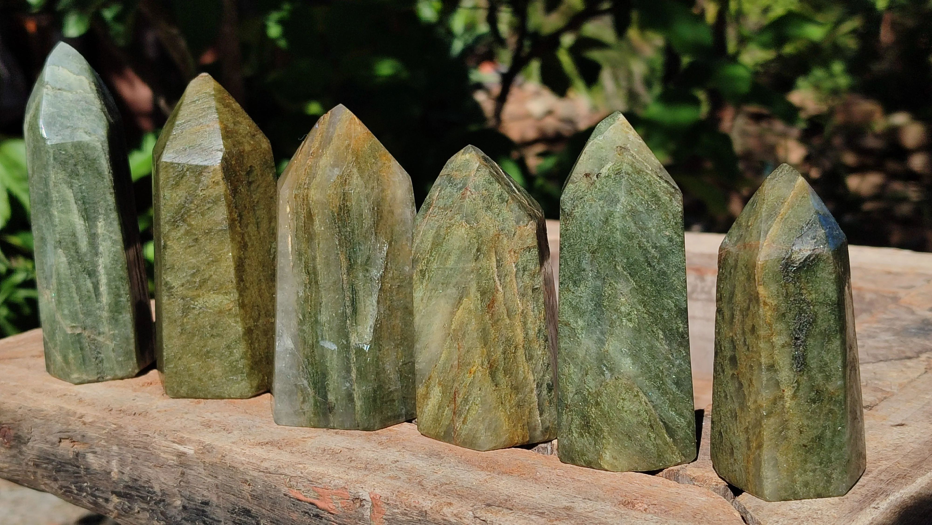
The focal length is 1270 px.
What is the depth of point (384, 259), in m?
0.362
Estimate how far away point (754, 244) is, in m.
0.314
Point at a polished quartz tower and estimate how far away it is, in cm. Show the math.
Pixel: (622, 311)
Opposite edges: (616, 112), (627, 467)
Size in the image = √((627 - 616)² + (467 - 112)²) = 355 px
Real size ≈ 9.3 cm
Distance = focal length · real size / size in the image = 1270 · 9.3 / 355 = 33.3 cm
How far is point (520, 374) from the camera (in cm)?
35.1
